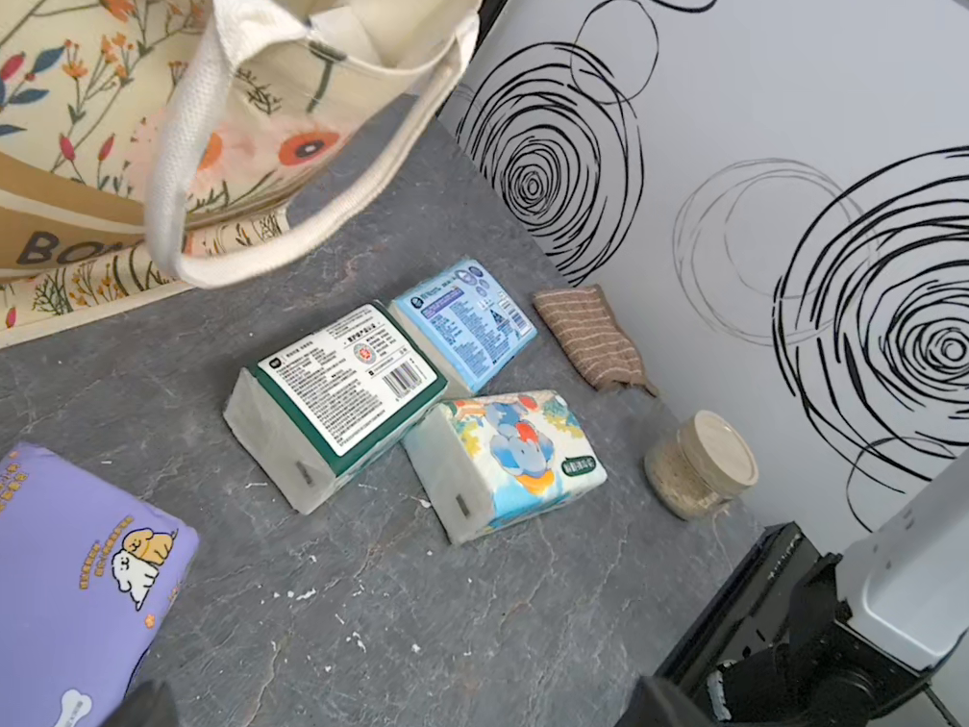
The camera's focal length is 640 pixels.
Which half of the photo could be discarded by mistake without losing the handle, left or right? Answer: right
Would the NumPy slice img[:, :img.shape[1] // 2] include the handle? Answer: yes
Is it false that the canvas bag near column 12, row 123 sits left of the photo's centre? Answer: no
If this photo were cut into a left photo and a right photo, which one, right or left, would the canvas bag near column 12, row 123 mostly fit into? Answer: left
